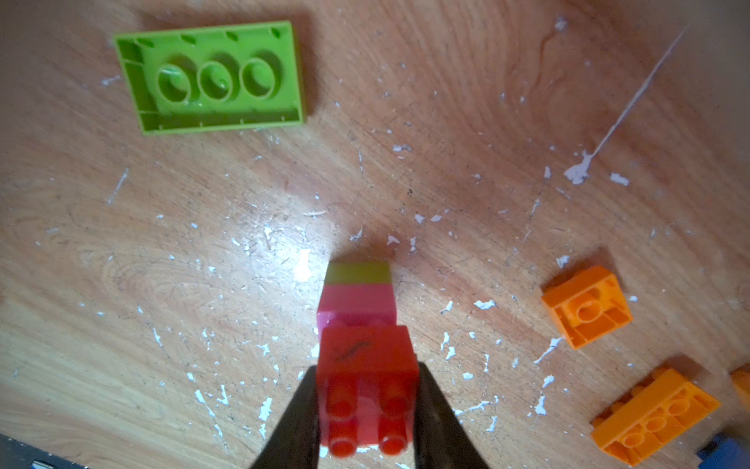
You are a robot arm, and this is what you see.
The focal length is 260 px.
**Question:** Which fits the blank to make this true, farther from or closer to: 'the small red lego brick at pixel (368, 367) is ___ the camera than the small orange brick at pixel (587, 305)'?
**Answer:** closer to

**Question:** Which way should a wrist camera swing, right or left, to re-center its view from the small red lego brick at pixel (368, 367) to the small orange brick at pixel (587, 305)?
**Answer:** right

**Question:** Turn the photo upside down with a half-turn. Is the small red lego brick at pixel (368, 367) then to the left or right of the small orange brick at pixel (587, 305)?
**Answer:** right

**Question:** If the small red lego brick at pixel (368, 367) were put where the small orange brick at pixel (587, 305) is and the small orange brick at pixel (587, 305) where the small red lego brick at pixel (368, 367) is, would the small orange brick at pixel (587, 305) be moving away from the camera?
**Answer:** no

